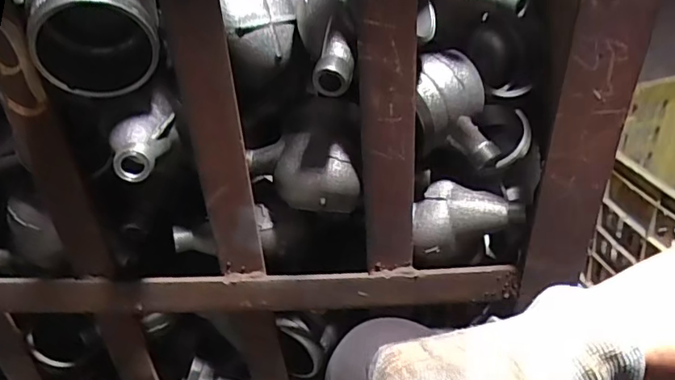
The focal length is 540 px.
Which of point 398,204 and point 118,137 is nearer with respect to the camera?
point 118,137

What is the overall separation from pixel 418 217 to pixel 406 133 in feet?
0.32

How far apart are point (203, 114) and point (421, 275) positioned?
230 millimetres

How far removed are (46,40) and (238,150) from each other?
5.94 inches

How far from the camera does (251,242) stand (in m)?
0.46

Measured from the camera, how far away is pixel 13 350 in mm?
562

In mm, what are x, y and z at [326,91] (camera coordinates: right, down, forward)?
(-7, -67, 369)

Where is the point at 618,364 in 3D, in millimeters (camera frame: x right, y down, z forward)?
(124, 77, 239)

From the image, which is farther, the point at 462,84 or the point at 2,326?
the point at 2,326

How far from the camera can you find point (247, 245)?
46.4cm

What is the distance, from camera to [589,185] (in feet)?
1.35

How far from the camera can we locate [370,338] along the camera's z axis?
47.8 centimetres

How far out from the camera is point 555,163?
0.40m

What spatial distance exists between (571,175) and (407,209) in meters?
0.13

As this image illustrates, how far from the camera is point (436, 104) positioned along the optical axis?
426mm

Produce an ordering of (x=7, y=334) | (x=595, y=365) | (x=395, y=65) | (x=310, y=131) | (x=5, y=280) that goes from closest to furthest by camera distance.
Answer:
(x=595, y=365) < (x=395, y=65) < (x=310, y=131) < (x=5, y=280) < (x=7, y=334)

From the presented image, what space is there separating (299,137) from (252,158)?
0.04m

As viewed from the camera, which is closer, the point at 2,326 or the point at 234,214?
the point at 234,214

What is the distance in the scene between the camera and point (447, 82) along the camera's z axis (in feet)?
1.41

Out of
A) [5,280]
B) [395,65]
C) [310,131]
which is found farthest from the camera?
[5,280]

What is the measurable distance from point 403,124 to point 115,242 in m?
0.28

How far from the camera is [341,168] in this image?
42.0 cm

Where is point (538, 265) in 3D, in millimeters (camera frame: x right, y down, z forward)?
(172, 64, 462)
